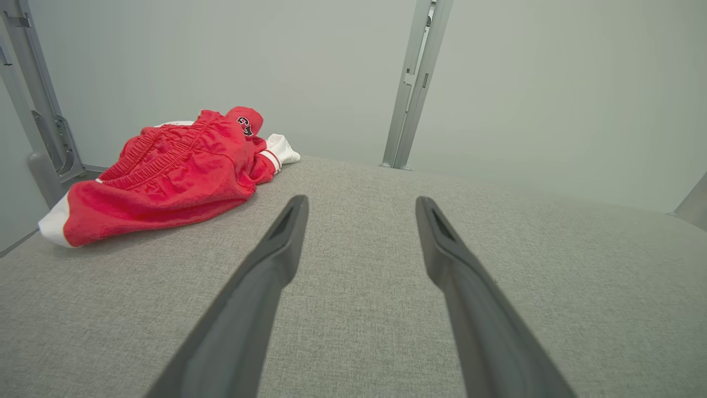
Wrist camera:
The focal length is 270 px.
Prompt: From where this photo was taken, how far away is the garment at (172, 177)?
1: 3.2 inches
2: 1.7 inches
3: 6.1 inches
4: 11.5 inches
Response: 4

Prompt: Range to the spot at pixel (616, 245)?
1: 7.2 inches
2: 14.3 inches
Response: 2

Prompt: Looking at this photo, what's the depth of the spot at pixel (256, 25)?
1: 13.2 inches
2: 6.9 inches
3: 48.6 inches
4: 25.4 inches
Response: 4

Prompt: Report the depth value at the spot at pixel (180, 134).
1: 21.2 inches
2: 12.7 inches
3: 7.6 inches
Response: 2

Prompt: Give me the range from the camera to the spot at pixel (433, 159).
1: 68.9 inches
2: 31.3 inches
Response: 2

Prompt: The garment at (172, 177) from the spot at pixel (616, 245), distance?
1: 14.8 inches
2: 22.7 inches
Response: 2

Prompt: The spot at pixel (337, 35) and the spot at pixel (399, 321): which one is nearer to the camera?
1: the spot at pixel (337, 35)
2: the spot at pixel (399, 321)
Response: 2

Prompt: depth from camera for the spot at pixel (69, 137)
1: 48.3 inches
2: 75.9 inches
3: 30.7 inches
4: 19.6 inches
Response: 3

